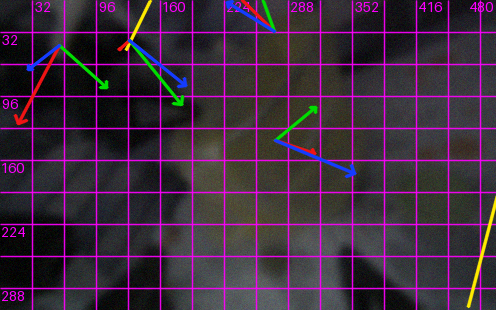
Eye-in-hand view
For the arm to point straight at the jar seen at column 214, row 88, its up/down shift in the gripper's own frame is 6.5 cm up.
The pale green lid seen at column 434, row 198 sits 30.2 cm from the gripper's fingertips.
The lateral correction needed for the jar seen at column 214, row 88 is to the left.
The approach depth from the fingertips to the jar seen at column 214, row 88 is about 13.9 cm.
